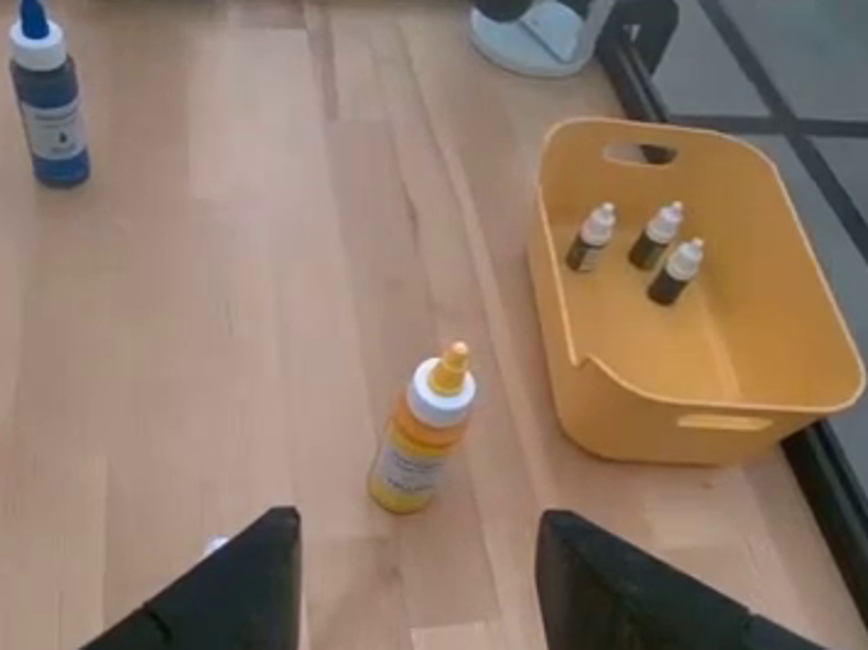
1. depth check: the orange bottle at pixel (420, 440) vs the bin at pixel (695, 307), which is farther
the bin
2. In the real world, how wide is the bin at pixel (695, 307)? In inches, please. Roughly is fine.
6 inches
